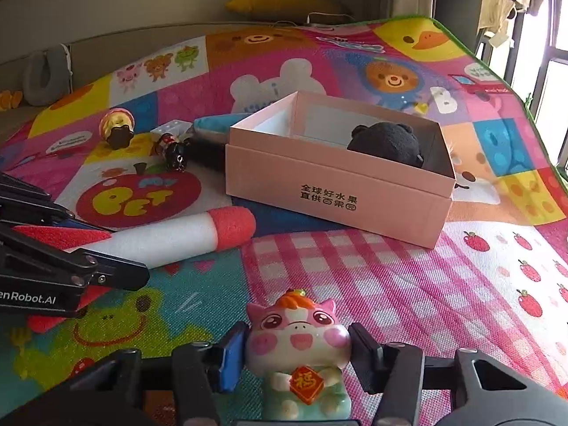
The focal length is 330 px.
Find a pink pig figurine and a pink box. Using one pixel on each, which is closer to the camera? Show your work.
Pink pig figurine: pixel (295, 332), depth ≈ 11.8 cm
Pink box: pixel (288, 157), depth ≈ 26.4 cm
Compare the depths: 11.8 < 26.4
Closer: pink pig figurine
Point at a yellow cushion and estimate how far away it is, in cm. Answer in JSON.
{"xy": [271, 5], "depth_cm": 87.5}
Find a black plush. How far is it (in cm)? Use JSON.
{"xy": [393, 142], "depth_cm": 28.8}
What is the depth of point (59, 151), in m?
0.40
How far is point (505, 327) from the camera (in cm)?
20.0
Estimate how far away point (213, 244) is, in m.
0.23
